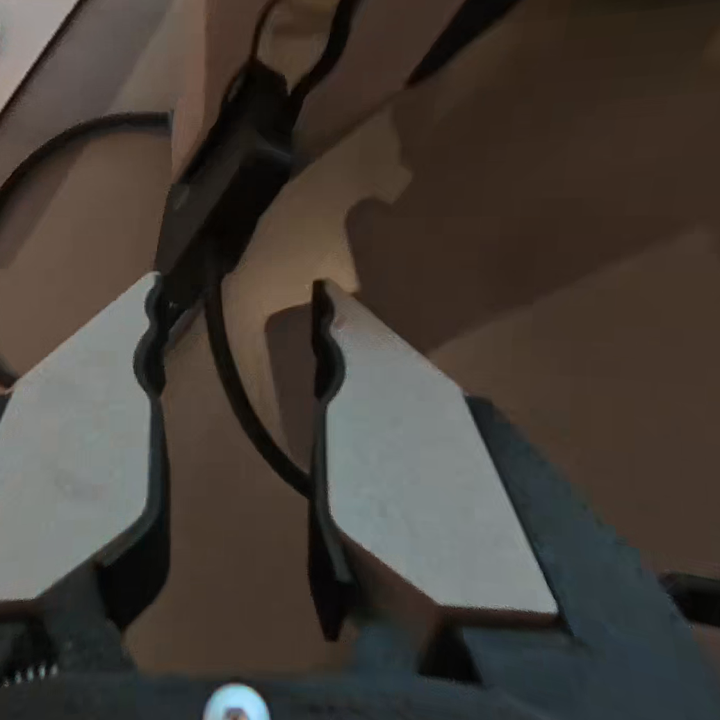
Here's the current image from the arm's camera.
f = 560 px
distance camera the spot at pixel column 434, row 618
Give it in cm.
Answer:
6.7 centimetres
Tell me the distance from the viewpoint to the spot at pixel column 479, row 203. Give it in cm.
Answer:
24.3 centimetres
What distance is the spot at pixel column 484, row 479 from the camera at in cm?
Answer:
8.5 centimetres
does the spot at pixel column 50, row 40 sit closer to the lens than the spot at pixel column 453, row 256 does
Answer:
no
